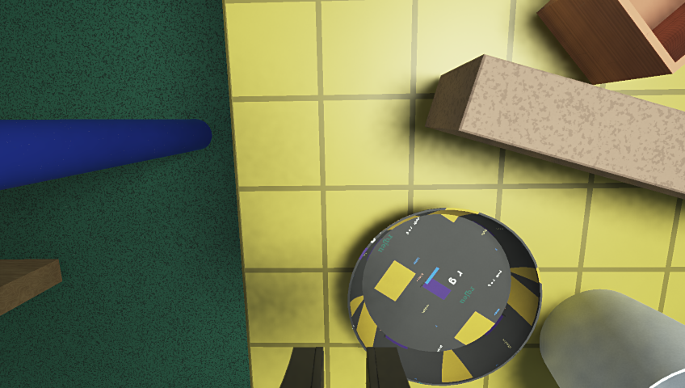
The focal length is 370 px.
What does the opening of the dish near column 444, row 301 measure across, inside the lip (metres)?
0.112
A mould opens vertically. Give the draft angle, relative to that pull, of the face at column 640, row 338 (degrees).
2
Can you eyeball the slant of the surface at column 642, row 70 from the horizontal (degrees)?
90
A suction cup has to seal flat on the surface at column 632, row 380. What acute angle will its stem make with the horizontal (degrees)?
1
